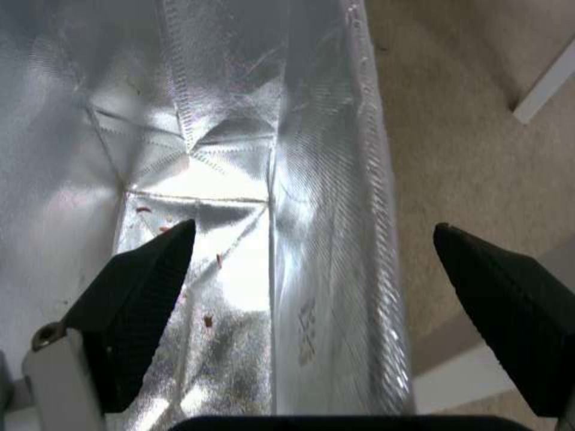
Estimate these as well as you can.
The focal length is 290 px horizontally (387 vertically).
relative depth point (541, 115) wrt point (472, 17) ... -12.7cm
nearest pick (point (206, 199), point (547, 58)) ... Point (206, 199)
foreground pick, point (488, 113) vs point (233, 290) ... Point (233, 290)
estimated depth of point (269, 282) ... 34.4cm
